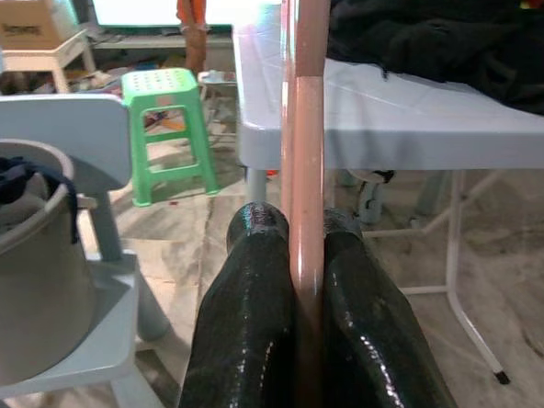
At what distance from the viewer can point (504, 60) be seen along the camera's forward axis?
18.04 inches

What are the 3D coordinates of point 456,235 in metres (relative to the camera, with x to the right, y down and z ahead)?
(0.460, 0.079, 0.934)

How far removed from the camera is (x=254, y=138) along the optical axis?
0.349 m

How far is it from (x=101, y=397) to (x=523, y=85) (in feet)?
3.252

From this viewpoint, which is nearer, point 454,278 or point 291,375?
point 291,375

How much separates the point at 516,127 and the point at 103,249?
29.76 inches

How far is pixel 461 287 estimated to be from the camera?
1.137 metres

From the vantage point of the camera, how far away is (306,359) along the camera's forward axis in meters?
0.065

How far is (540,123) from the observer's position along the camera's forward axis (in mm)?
403

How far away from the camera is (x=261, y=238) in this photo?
0.076 metres

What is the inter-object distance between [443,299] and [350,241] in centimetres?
116.2

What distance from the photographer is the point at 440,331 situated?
1.014 metres

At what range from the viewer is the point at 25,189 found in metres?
0.475

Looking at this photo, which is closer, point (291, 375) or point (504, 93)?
point (291, 375)

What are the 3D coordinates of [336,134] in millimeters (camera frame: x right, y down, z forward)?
(61, -66, 353)

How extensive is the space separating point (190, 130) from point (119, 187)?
0.623 meters

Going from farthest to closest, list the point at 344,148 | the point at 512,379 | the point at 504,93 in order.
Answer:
the point at 512,379, the point at 504,93, the point at 344,148

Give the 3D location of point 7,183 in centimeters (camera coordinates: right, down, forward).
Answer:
(-31.9, -2.5, 44.4)

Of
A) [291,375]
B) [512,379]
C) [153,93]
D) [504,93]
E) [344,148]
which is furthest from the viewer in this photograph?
[153,93]

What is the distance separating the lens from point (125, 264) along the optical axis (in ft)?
2.628

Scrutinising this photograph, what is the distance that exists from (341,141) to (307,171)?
11.45 inches

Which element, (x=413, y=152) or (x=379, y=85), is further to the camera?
(x=379, y=85)

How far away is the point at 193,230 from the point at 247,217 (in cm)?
122.2
